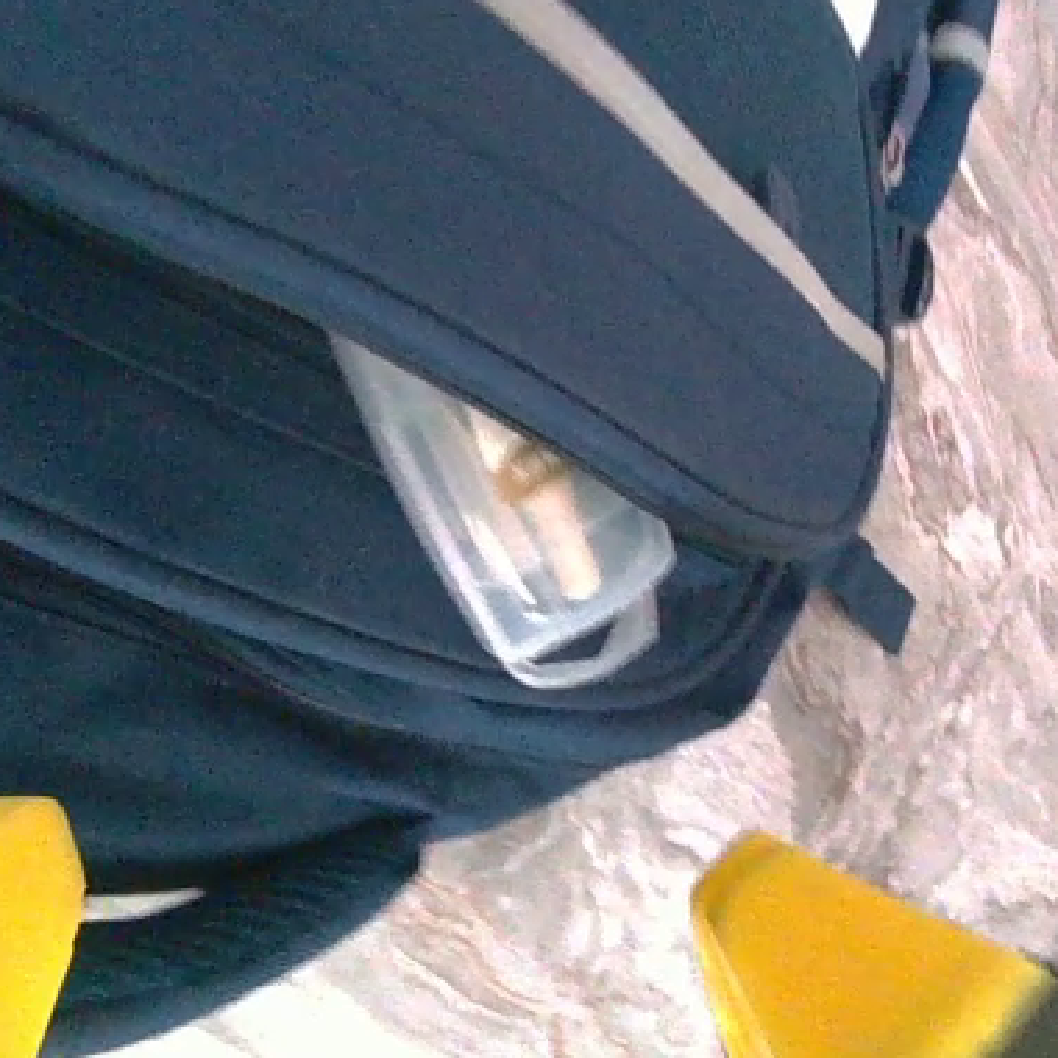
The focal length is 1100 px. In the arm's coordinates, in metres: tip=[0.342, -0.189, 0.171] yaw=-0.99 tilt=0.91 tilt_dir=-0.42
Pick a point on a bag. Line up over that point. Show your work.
Bag: at (112, 96)
Where the gripper would land: (67, 664)
Error right in the picture ≈ -0.020 m (measured parallel to the ground, though from here the point appears right of the landing spot)
Error up in the picture ≈ 0.073 m
Picture right, in the arm's axes = (cos(yaw), sin(yaw)) = (cos(-0.99), sin(-0.99)) = (0.549, -0.836)
Picture up, in the arm's axes = (-sin(yaw), cos(yaw)) = (0.836, 0.549)
Move = error right * picture right + error up * picture up = -0.020 * (0.549, -0.836) + 0.073 * (0.836, 0.549) = (0.050, 0.057) m
Goal = tip + move = (0.342, -0.189) + (0.050, 0.057) = (0.392, -0.132) m
Distance to move = sqrt(0.050^2 + 0.057^2) = 0.076 m
Lined up to begin with (within 0.02 m)? 0.076 >= 0.02, so no
